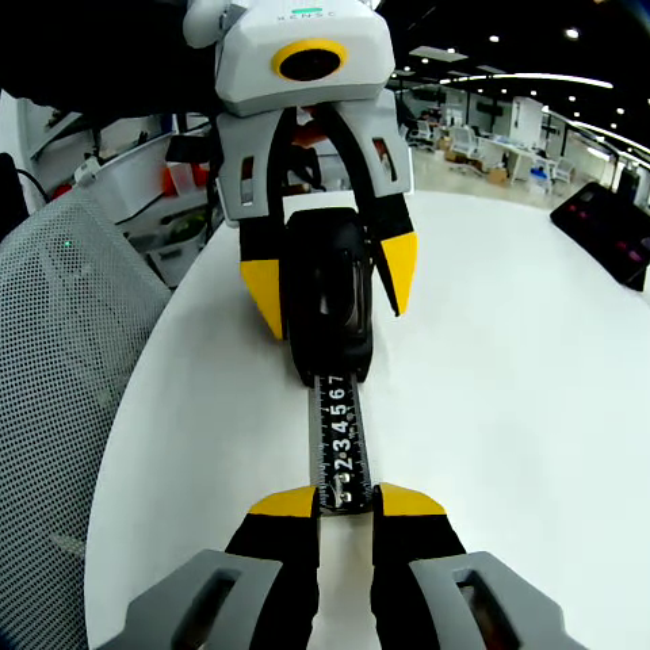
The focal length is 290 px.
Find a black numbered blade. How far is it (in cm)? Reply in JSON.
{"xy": [345, 477], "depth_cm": 11.8}
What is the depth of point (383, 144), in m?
0.124
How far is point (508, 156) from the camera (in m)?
2.930
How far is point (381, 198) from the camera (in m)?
0.139
